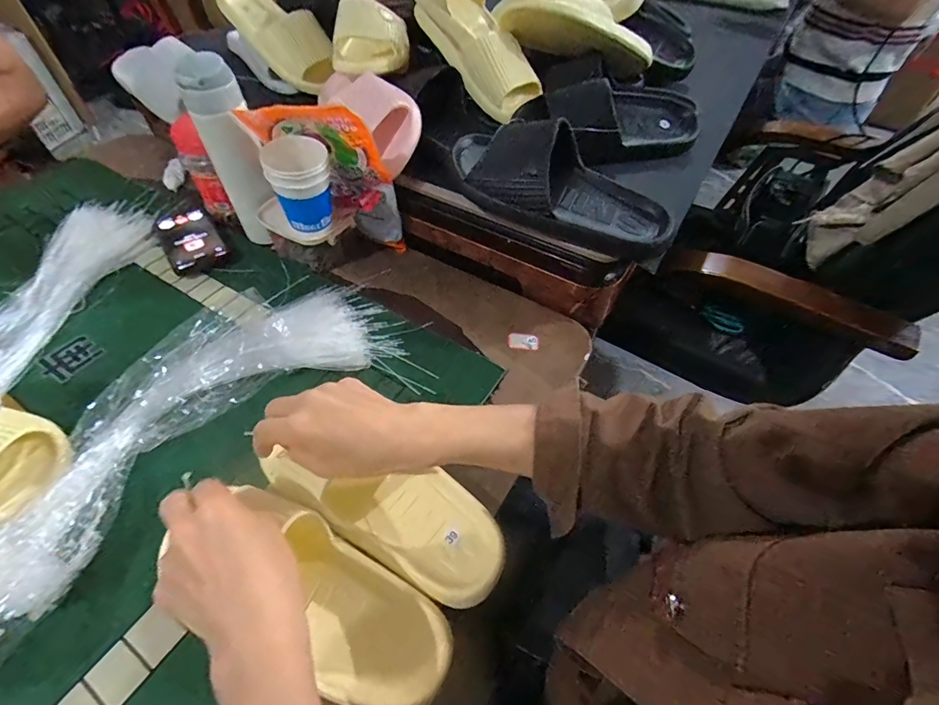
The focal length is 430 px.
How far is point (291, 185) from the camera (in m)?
0.480
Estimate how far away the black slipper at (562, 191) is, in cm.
47.6
